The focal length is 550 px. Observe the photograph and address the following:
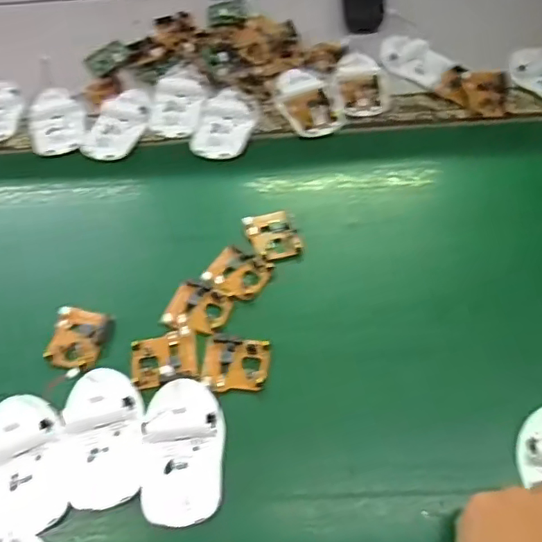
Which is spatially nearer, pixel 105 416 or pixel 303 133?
pixel 105 416

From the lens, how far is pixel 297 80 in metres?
0.580

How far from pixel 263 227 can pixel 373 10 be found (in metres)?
0.373

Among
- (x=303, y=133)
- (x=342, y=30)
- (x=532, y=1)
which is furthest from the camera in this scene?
(x=532, y=1)

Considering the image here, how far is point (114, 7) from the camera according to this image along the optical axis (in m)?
0.714

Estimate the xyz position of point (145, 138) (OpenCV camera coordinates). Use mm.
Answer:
(-132, -141, 573)

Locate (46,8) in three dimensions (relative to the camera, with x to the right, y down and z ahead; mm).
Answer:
(-292, -342, 698)

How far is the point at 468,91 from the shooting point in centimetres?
56.2

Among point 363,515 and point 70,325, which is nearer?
point 363,515

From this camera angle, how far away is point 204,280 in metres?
0.476

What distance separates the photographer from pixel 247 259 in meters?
0.482

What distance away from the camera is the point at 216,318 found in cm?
45.6

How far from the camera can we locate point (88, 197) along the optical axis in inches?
21.38

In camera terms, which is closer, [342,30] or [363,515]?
[363,515]

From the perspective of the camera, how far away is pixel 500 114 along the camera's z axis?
0.560 metres

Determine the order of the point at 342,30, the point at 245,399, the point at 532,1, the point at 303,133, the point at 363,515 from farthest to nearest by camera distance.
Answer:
the point at 532,1 > the point at 342,30 > the point at 303,133 > the point at 245,399 > the point at 363,515

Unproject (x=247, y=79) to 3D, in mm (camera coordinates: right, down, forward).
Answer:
(-26, -216, 609)

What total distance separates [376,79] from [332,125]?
83 mm

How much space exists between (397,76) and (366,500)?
1.417 feet

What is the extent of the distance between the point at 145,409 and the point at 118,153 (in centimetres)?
27.5

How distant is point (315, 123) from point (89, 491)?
15.44 inches

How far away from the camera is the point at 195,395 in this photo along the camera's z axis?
412mm
